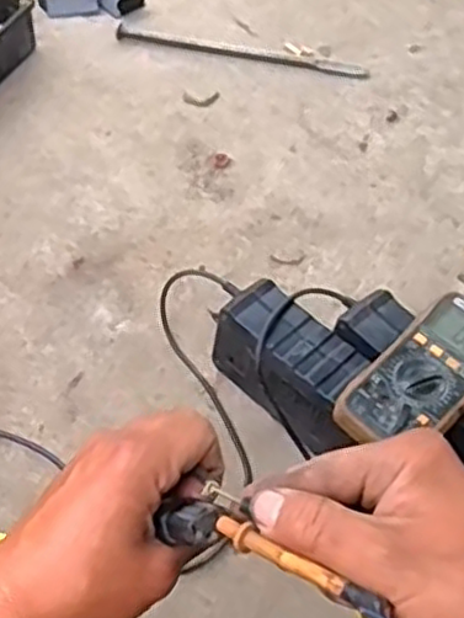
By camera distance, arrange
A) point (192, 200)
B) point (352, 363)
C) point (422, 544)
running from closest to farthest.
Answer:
1. point (422, 544)
2. point (352, 363)
3. point (192, 200)

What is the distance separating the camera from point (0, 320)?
843 millimetres

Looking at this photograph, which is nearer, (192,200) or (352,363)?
(352,363)

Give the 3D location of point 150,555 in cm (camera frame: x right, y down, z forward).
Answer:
(-3.6, 10.9, 34.9)

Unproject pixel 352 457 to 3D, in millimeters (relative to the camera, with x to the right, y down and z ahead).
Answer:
(49, 61, 334)

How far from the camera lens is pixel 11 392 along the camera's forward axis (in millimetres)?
802

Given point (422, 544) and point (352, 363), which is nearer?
point (422, 544)

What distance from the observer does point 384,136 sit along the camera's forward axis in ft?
3.352

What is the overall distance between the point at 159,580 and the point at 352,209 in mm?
675

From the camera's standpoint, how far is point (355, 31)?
3.659ft

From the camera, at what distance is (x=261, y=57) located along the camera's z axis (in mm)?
1086

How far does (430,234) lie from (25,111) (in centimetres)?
51.4

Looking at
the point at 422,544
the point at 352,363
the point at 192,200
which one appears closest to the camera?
the point at 422,544

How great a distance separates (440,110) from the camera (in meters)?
1.051

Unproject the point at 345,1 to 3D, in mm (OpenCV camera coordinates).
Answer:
(154, -422, 1147)

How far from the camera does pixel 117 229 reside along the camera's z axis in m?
0.920

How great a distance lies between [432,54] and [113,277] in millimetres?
546

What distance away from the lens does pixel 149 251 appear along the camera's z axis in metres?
0.908

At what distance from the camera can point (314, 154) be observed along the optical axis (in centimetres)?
100.3

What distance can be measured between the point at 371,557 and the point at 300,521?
1.28 inches

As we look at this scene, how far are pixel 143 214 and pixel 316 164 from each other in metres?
0.222

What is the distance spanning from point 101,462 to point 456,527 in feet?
0.489
